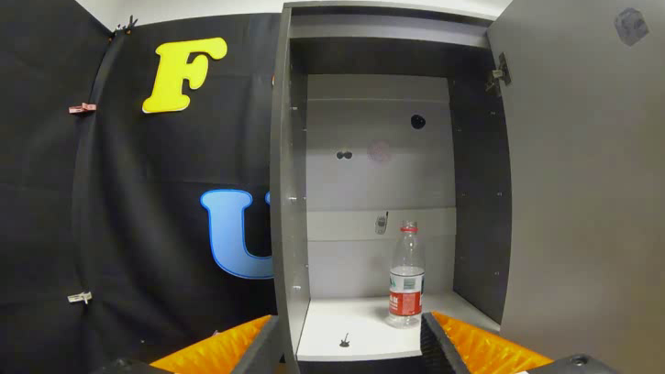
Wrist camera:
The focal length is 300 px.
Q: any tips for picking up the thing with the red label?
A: grip its sides gently, don't squeeze
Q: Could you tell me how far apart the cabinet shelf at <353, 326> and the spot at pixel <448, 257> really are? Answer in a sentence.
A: The Euclidean distance from the cabinet shelf at <353, 326> to the spot at pixel <448, 257> measures 31.7 cm.
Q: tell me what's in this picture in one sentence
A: a clear plastic bottle stands at the bottom of a grey cabinet with its door open, next to a black cloth with a yellow letter f and a blue letter u on it.
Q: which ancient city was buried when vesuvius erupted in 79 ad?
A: pompeii (herculaneum too)
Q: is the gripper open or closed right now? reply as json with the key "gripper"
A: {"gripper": "open"}
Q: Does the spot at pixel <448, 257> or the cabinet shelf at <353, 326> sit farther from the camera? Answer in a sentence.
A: Seen from the camera, of the spot at pixel <448, 257> and the cabinet shelf at <353, 326> the further one is the spot at pixel <448, 257>.
